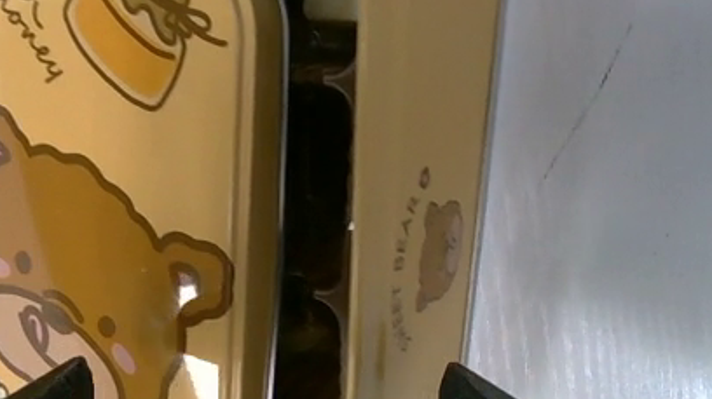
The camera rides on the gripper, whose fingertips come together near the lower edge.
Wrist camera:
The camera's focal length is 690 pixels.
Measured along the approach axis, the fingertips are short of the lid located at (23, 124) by 44 millimetres.
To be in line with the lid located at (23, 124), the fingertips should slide 53 millimetres to the left.
